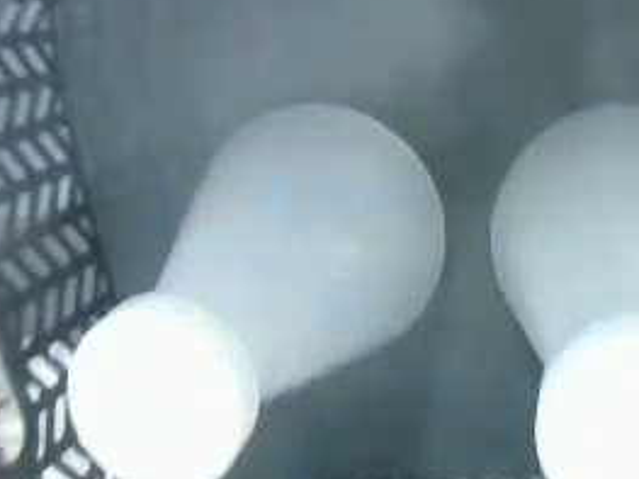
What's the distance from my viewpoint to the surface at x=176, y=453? around 170 mm
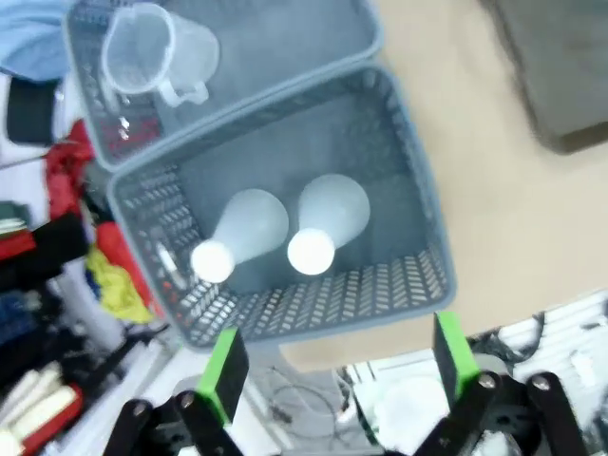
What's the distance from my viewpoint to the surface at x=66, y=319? around 2022 mm
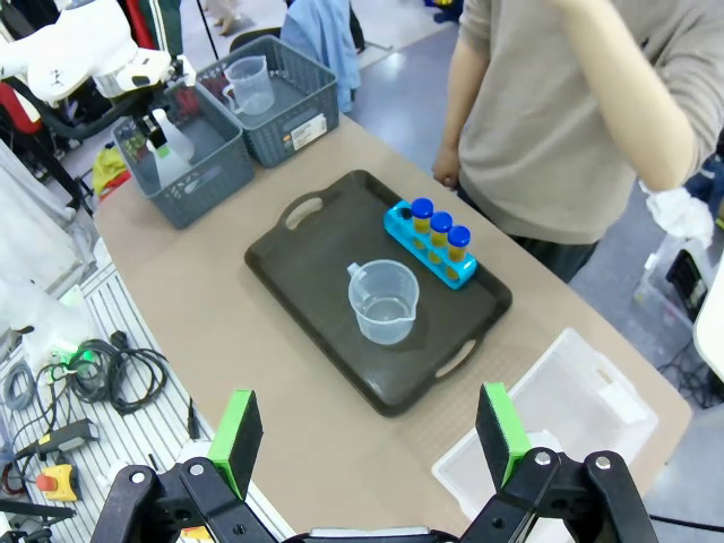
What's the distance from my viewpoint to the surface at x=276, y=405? around 613 mm
